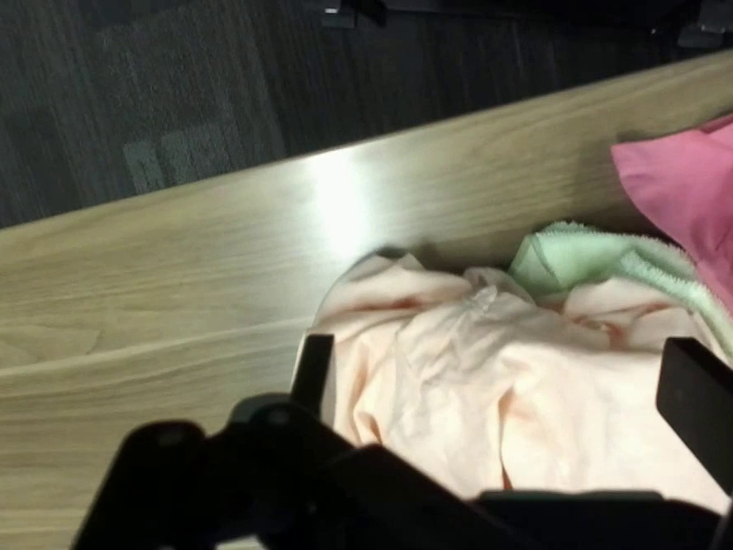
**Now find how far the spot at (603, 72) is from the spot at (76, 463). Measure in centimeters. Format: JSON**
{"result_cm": 96.0}

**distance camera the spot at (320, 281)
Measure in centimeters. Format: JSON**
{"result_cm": 42.2}

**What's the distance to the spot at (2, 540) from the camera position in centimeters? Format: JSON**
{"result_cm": 55.9}

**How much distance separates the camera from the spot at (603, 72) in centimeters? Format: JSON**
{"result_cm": 101.7}

